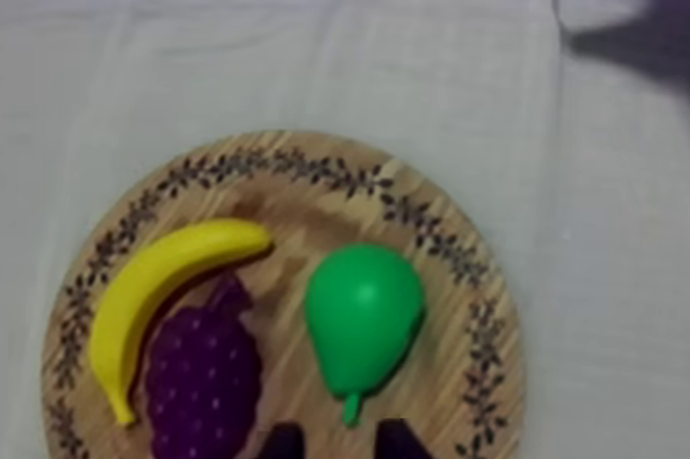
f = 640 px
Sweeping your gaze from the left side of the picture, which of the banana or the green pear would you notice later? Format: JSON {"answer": "the green pear"}
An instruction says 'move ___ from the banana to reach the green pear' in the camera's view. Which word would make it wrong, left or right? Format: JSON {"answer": "left"}
